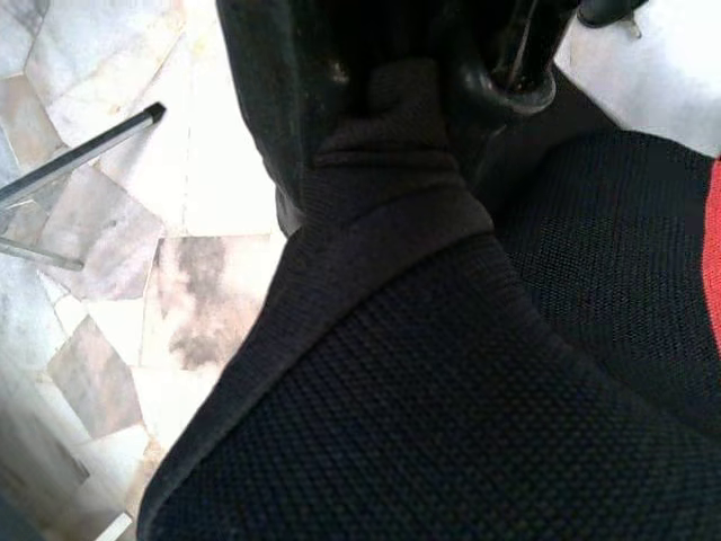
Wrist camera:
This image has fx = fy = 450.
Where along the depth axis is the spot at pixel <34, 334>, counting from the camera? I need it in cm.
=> About 110.0 centimeters.
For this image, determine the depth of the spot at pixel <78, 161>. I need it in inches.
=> About 29.7 inches.
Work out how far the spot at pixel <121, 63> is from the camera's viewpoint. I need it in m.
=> About 0.837 meters.
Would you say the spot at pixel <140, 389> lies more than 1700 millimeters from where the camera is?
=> No.
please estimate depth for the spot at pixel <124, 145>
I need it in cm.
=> About 87.9 centimeters.
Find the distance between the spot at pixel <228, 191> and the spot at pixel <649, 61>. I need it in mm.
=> About 694 millimeters.
